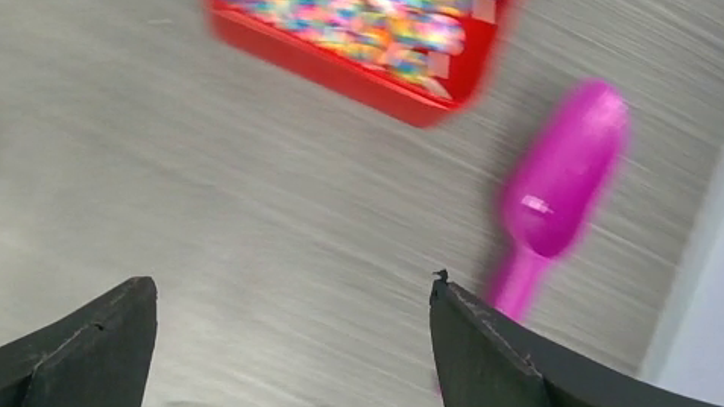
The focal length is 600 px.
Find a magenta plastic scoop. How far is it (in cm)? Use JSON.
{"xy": [554, 189], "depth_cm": 39.1}
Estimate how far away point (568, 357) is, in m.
0.094
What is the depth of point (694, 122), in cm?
44.2
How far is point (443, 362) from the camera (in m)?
0.135
